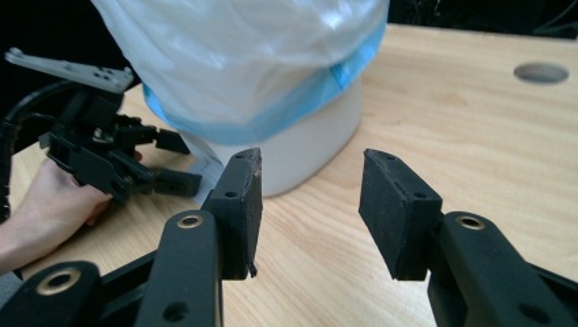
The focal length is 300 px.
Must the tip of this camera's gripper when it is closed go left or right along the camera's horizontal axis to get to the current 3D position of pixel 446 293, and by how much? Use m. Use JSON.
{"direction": "right", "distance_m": 0.028}

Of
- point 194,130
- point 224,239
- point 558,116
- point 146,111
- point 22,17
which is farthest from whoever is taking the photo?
point 22,17

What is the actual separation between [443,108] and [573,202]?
0.476 ft

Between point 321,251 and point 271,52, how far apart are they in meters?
0.152

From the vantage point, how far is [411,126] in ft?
1.039

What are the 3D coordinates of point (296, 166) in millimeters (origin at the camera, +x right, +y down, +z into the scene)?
(7, 3, 267)

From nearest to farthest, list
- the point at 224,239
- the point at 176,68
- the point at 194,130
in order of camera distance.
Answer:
the point at 224,239 → the point at 176,68 → the point at 194,130

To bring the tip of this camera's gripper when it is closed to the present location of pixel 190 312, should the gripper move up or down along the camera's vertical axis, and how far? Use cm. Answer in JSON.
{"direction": "down", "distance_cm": 1.7}

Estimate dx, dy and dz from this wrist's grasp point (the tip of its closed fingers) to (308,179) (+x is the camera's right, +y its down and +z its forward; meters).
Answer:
(0.011, 0.009, 0.180)

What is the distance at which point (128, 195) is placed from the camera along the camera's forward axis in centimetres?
24.4

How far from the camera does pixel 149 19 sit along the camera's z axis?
0.156 m

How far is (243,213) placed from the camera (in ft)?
0.249

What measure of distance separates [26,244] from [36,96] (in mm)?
128

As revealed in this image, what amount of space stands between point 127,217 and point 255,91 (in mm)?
212

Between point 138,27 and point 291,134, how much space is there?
0.126m

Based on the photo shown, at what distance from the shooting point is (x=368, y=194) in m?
0.101

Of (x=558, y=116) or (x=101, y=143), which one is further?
(x=558, y=116)

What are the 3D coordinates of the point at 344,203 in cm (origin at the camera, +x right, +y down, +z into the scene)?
(4.9, 3.6, 26.3)

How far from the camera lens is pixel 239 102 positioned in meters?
0.192

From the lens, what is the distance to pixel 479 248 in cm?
6.2

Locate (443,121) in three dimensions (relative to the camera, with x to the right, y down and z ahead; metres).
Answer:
(0.164, -0.043, 0.311)

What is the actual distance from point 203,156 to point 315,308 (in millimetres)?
196

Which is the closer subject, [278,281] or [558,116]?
[278,281]

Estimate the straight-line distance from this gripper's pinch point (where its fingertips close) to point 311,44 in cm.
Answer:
11.2

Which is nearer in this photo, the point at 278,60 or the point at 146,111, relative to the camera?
the point at 278,60

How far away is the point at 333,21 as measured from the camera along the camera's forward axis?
0.187 m

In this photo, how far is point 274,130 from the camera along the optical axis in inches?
8.89
